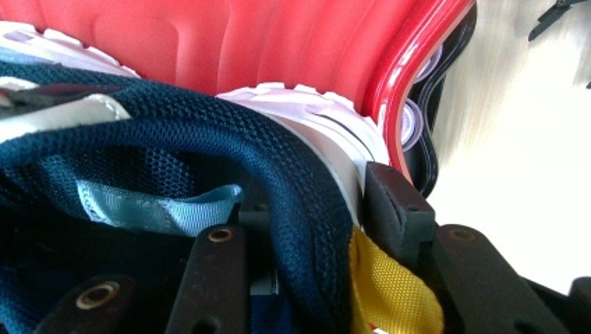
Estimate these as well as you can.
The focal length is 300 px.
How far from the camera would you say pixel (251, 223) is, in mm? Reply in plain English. From the lens, pixel (251, 223) is about 76 millimetres away.
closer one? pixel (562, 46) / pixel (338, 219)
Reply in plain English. Of pixel (562, 46) and pixel (338, 219), nearest the camera position is pixel (338, 219).
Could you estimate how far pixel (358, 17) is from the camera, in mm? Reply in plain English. Seen from the camera, pixel (358, 17) lies at a depth of 141 millimetres.
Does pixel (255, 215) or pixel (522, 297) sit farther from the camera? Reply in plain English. Depth comparison of pixel (255, 215) and pixel (522, 297): the farther is pixel (255, 215).
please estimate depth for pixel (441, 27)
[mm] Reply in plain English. Pixel (441, 27) sits 130 millimetres from the camera.
